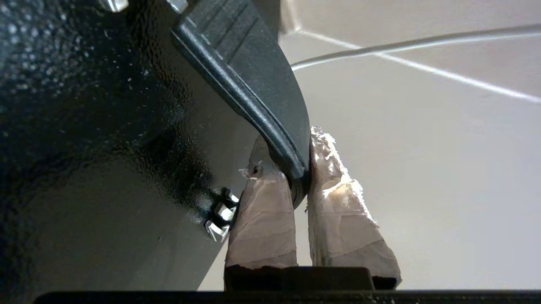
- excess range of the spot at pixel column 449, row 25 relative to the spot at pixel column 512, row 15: 4.9 centimeters
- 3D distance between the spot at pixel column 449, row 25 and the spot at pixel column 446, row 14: 2.2 centimeters
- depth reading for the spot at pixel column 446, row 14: 32.4 centimeters
